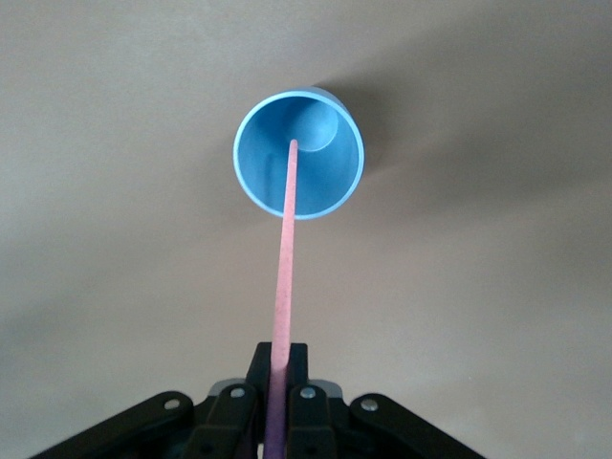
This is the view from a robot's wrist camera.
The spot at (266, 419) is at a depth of 4.8 in.
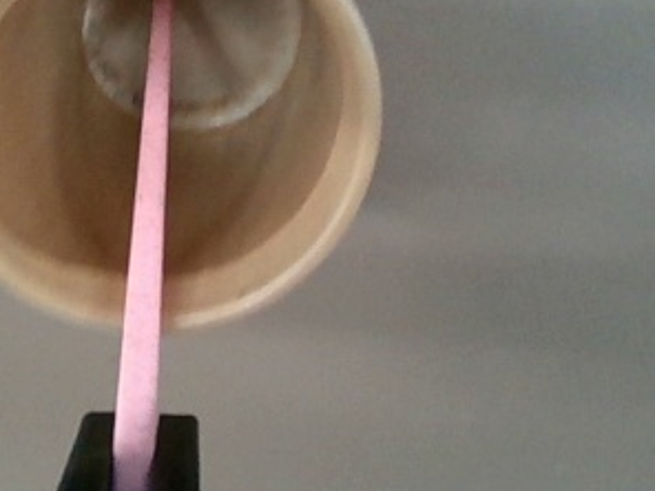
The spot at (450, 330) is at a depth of 12.5 in.
